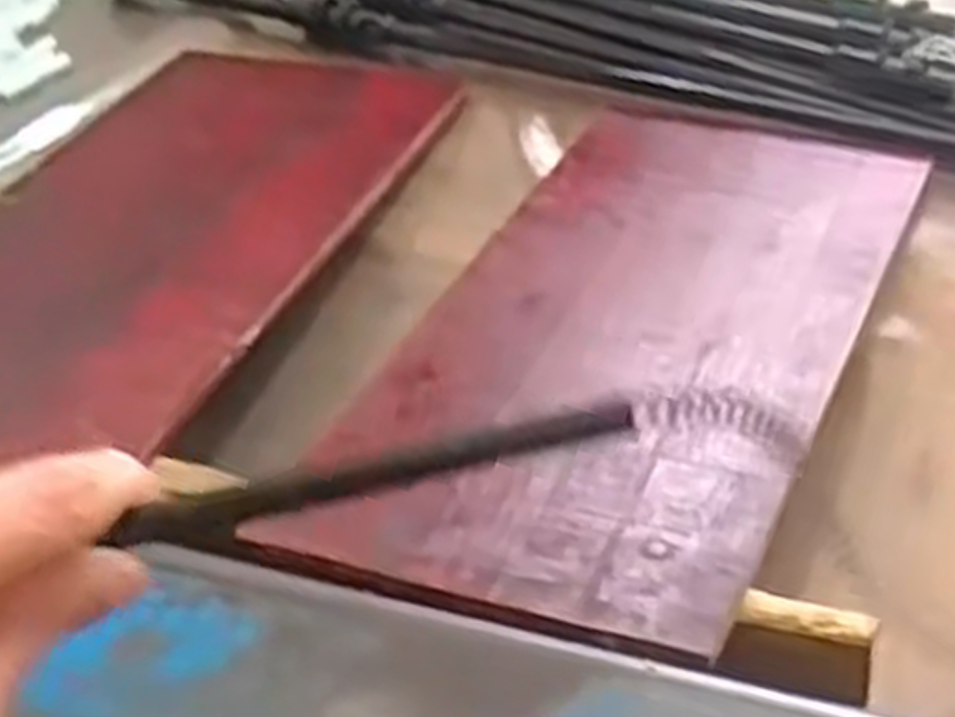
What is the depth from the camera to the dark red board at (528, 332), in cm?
58.8
